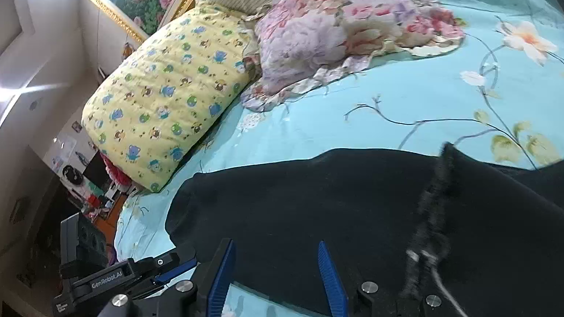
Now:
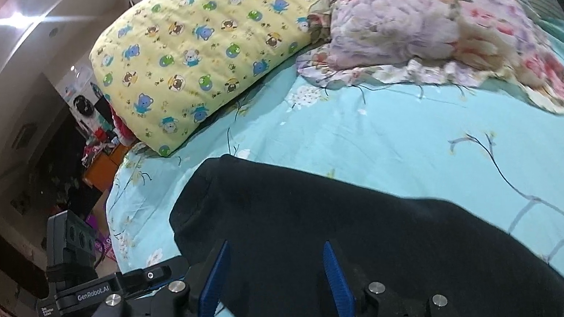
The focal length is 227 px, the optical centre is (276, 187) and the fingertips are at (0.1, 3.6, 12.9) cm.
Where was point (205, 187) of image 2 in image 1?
[186, 198]
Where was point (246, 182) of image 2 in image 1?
[211, 186]
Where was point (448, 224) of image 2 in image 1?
[330, 160]
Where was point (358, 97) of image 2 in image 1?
[283, 110]
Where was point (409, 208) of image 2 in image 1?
[308, 162]
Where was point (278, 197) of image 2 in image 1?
[232, 188]
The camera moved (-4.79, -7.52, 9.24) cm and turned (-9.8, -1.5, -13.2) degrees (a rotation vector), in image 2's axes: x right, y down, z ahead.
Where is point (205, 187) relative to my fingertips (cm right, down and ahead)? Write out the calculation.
Match in image 1: (186, 198)
Lens distortion: small
With the camera's turn undone = (186, 198) rotated by (9.8, 1.5, 13.2) degrees = (196, 139)
Shift in y = 139 - 187 = -48 px
Pixels from centre = 139 - 187 = -48 px
Depth = (focal length * move down - pixels from centre * move ahead) / shift = (227 * (-7.52) - (-48) * 9.24) / (-48) = (-1707.04 - (-443.52)) / (-48) = -1263.52 / (-48) = 26.3 cm
Right of the camera ~ -8.4 cm
Down from the camera ~ 0.0 cm
Offset = (right, down, depth) - fingertips = (-8.4, 0.0, 26.3) - (0.1, 3.6, 12.9) = (-8.5, -3.6, 13.4) cm
Between the fingers? no
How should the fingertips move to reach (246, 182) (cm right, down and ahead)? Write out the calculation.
Match in image 1: (211, 186)
Lens distortion: small
With the camera's turn undone = (211, 186) rotated by (9.8, 1.5, 13.2) degrees = (223, 133)
Shift in y = 133 - 182 = -49 px
Pixels from centre = 133 - 187 = -54 px
Depth = (focal length * move down - pixels from centre * move ahead) / shift = (227 * (-7.52) - (-54) * 9.24) / (-49) = (-1707.04 - (-498.96)) / (-49) = -1208.08 / (-49) = 24.7 cm
Right of the camera = (x - centre x) * depth / focal length = (246 - 276) * 24.7 / 227 = -3.3 cm
Down from the camera = (y - centre y) * depth / focal length = (182 - 187) * 24.7 / 227 = -0.5 cm
Offset = (right, down, depth) - fingertips = (-3.3, -0.5, 24.7) - (0.1, 3.6, 12.9) = (-3.4, -4.1, 11.8) cm
Between the fingers? no
